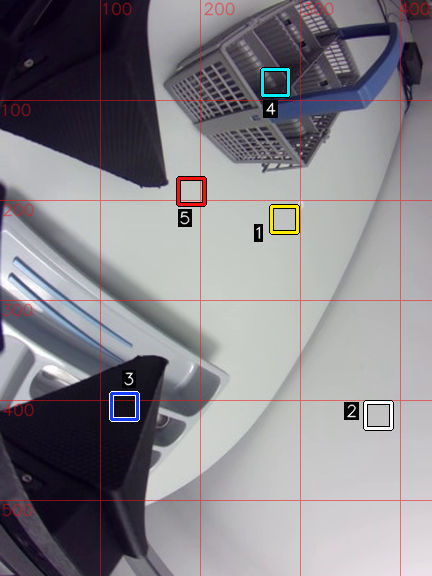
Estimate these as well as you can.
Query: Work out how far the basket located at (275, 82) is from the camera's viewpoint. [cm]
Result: around 21.7 centimeters
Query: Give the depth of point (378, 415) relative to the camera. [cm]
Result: around 44.0 centimeters
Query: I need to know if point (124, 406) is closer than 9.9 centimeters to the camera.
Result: yes
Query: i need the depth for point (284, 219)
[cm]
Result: around 42.5 centimeters
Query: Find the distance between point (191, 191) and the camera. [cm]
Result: around 31.3 centimeters
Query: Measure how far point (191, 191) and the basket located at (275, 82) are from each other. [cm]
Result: around 16.2 centimeters
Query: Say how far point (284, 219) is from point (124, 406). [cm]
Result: around 40.5 centimeters
